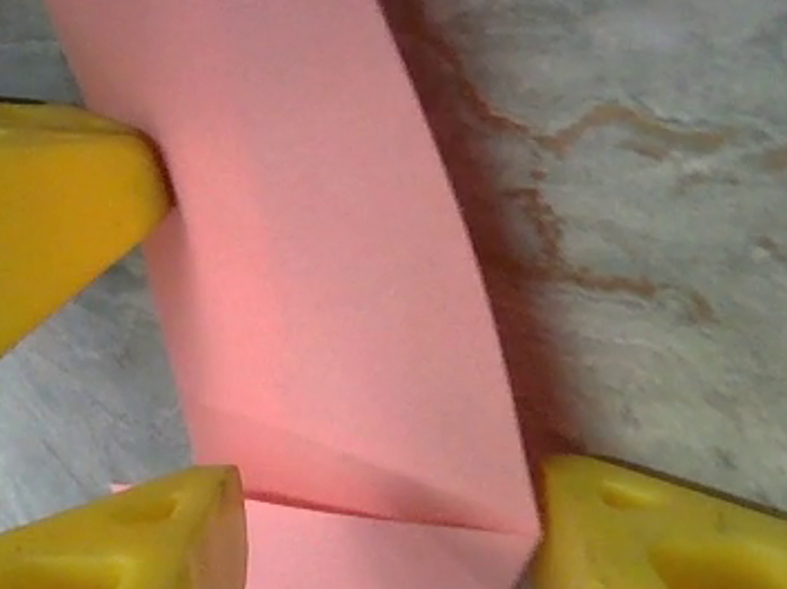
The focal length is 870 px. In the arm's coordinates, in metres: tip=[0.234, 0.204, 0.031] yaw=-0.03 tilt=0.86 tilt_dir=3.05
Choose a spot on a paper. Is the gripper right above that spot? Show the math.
Paper: at (310, 238)
Spot straight below the gripper: (464, 451)
Offset right in the picture ≈ -0.028 m
Offset up in the picture ≈ 0.016 m
Picture right, in the arm's axes = (cos(yaw), sin(yaw)) = (cos(-0.03), sin(-0.03)) = (1.000, -0.030)
Picture up, in the arm's axes = (-sin(yaw), cos(yaw)) = (0.030, 1.000)
Move = offset right × picture right + offset up × picture up = -0.028 × (1.000, -0.030) + 0.016 × (0.030, 1.000) = (-0.028, 0.017) m
Goal = tip + move = (0.234, 0.204) + (-0.028, 0.017) = (0.206, 0.221) m
Length of the move = √((-0.028)² + 0.017²) = 0.033 m
Lined up (within 0.02 m)? 0.033 ≥ 0.02, so no
